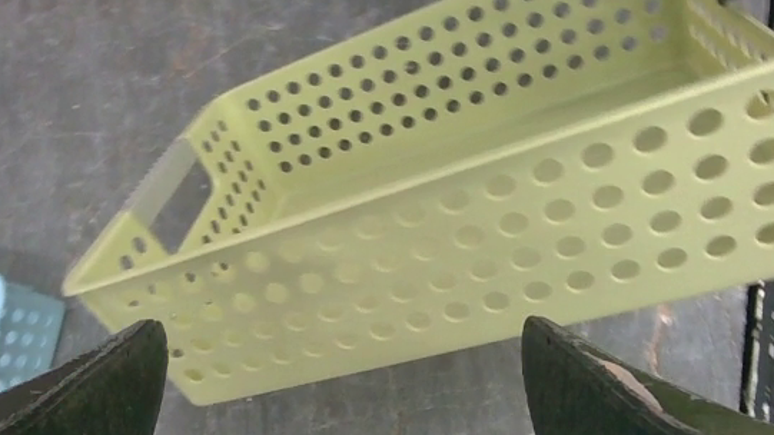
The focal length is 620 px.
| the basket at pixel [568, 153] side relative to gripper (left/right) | right |
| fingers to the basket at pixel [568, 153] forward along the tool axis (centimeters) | 6 |
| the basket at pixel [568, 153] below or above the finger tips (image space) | above |
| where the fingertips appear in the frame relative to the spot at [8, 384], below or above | above |
